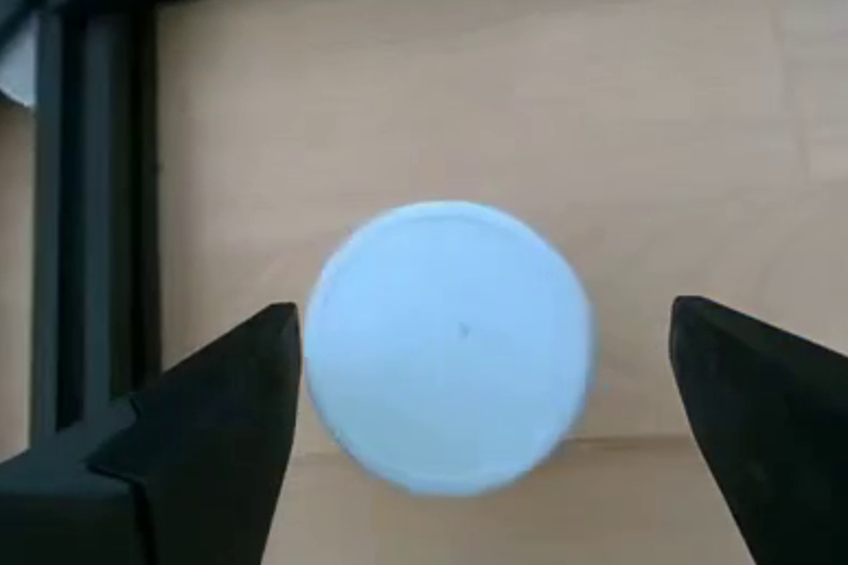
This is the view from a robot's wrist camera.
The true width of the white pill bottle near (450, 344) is 36 mm.
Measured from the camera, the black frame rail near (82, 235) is 163 mm away.
